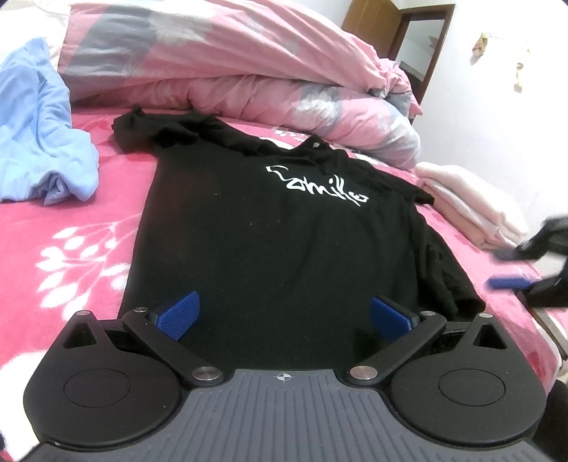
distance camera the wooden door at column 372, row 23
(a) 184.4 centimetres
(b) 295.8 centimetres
a

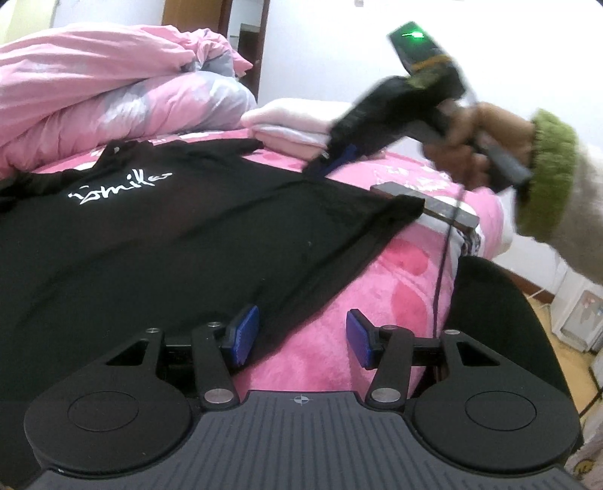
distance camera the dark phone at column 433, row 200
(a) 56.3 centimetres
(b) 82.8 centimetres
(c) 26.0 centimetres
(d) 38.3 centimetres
d

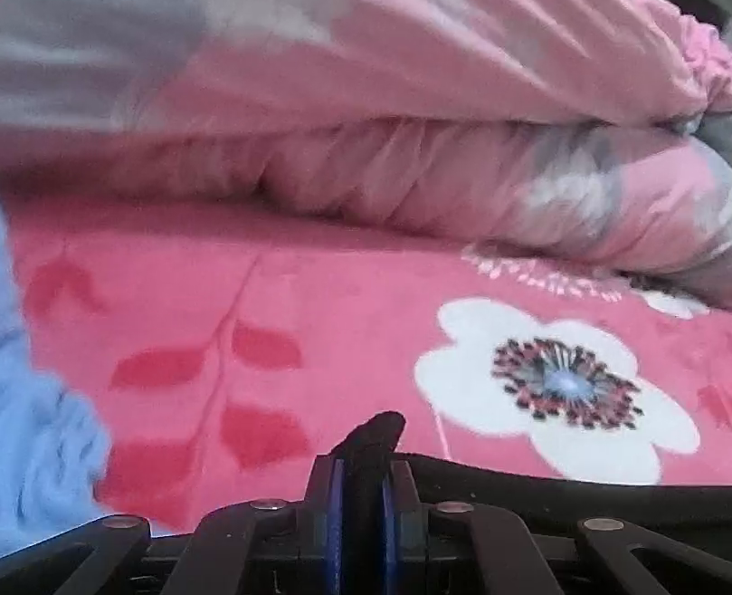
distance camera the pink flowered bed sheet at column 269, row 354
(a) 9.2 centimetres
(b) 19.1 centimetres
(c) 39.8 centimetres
c

